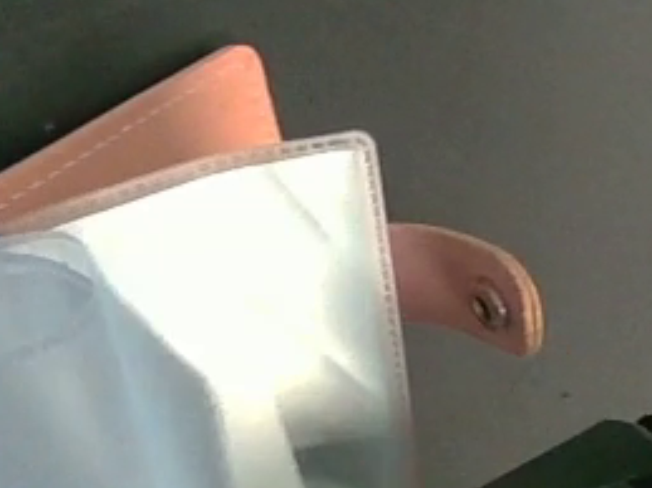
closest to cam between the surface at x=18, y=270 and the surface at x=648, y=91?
The surface at x=18, y=270.
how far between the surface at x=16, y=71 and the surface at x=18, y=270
Roughly 2.8 cm.
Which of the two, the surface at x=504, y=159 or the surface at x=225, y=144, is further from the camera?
The surface at x=504, y=159.
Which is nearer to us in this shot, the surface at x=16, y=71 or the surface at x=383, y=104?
The surface at x=16, y=71.
